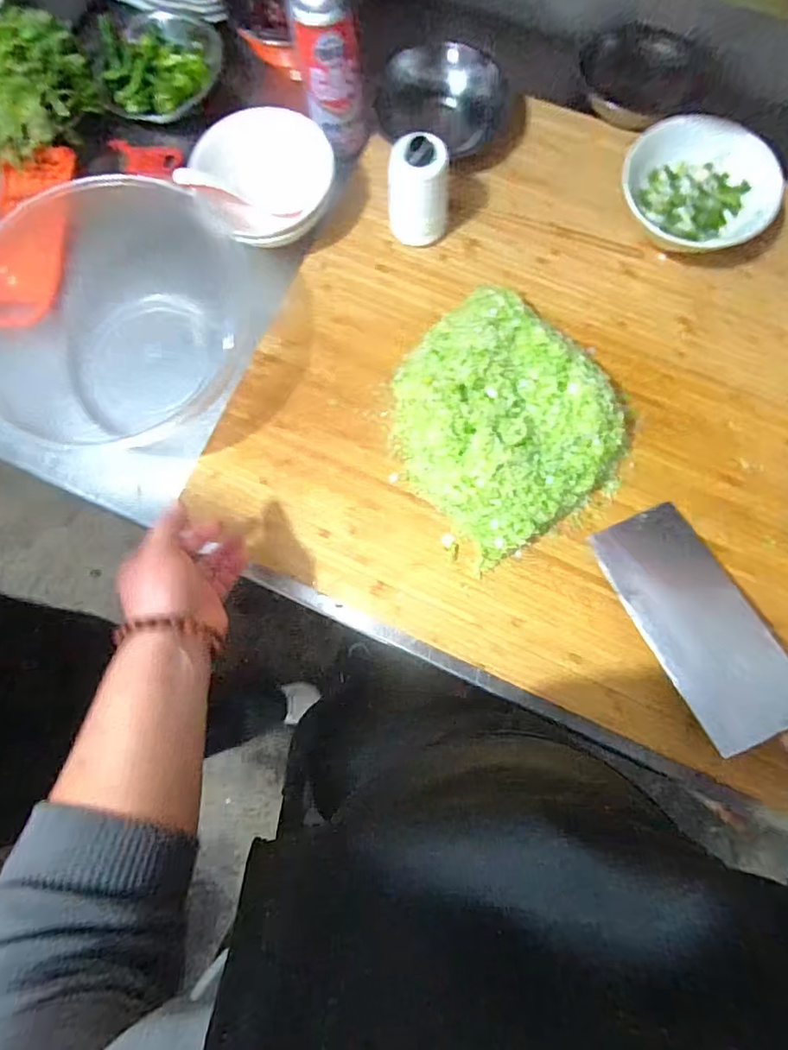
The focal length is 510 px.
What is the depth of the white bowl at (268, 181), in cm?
57.3
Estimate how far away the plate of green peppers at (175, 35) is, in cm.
64.9
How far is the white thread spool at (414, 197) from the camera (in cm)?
55.0
